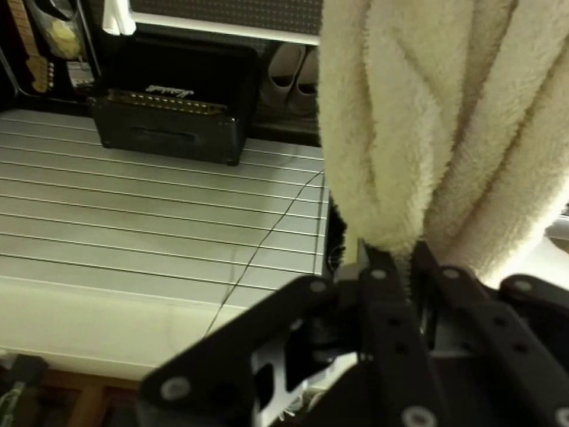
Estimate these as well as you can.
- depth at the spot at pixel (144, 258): 1353 mm.
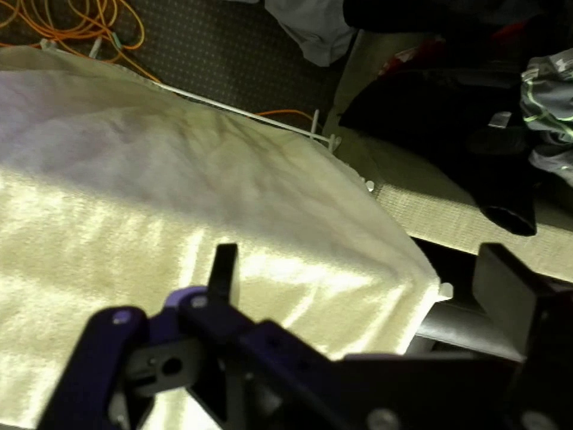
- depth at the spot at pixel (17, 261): 459 mm.
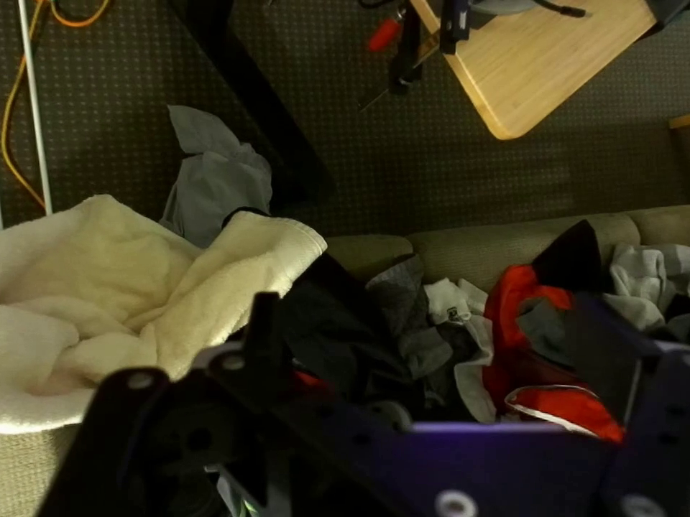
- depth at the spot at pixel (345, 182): 1396 mm.
